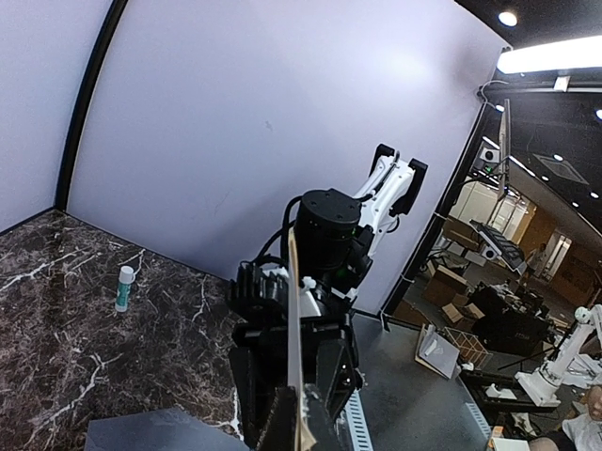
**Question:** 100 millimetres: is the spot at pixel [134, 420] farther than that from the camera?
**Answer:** Yes.

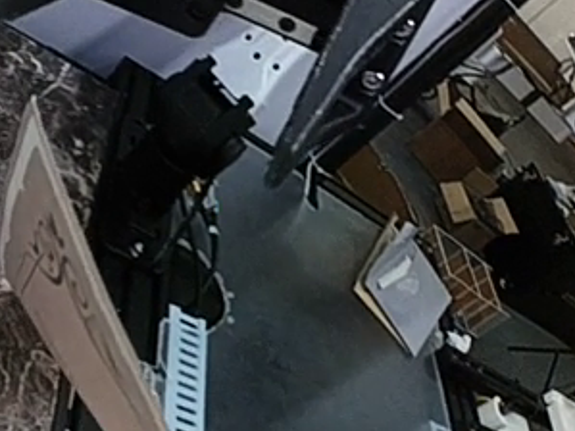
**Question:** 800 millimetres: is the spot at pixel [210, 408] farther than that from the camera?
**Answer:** No.

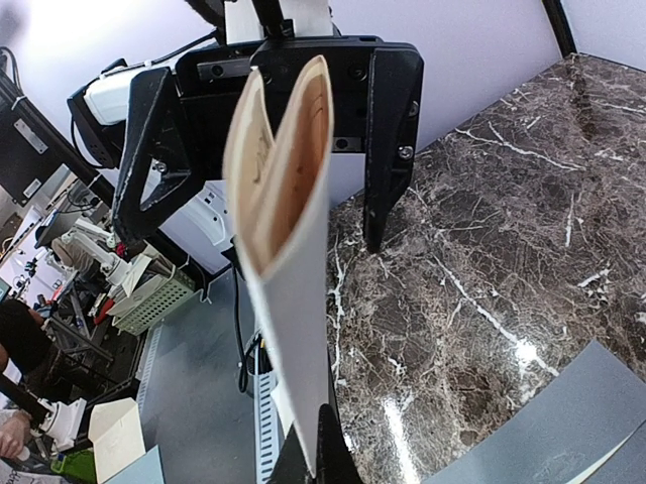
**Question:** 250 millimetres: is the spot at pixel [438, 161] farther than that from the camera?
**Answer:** Yes.

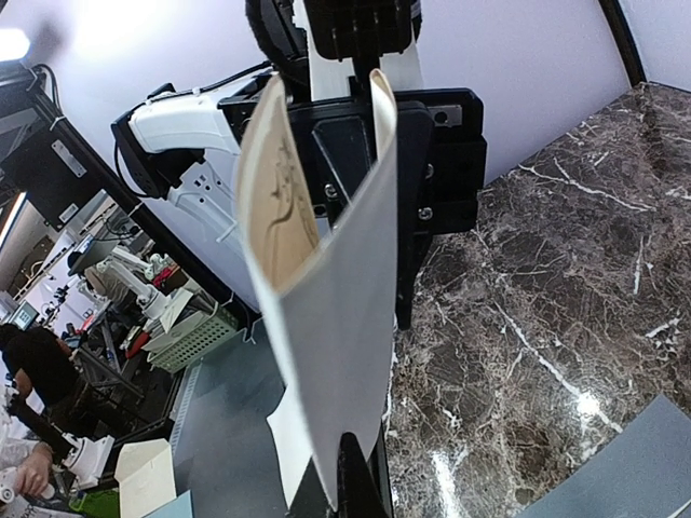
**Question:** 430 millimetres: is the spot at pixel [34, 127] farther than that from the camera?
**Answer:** Yes.

